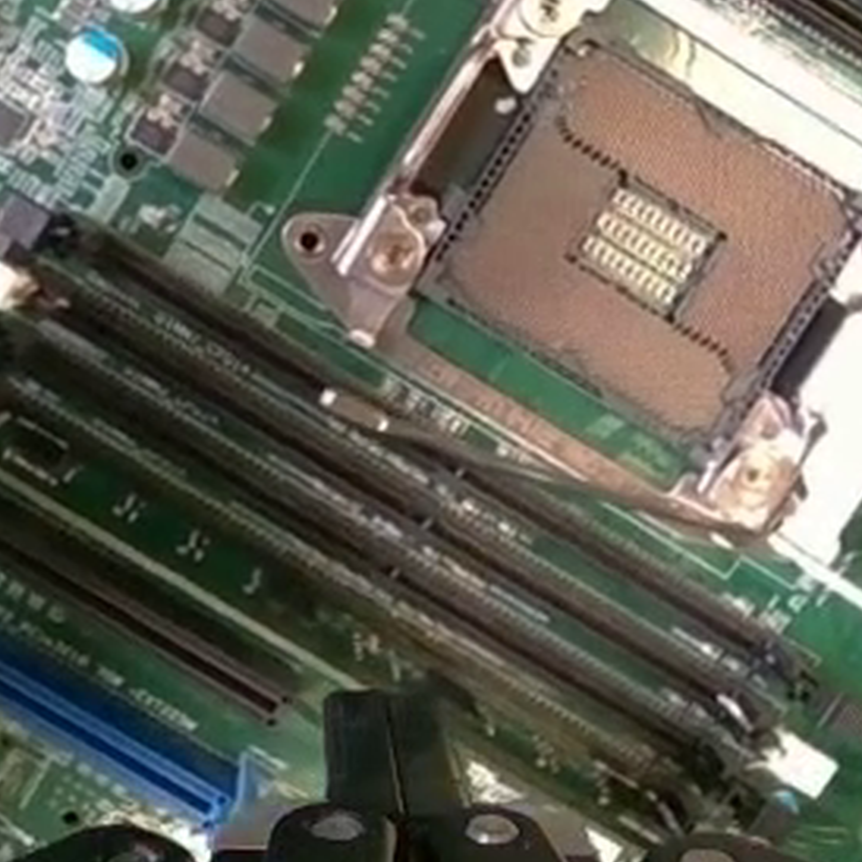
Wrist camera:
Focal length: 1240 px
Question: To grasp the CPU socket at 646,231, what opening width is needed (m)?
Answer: 0.060 m or so.

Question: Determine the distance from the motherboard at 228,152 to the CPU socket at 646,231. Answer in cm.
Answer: Roughly 7.0 cm.

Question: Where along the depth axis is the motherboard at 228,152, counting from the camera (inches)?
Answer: 7.9 in or so.

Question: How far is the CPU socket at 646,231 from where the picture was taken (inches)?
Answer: About 8.1 in from the camera.

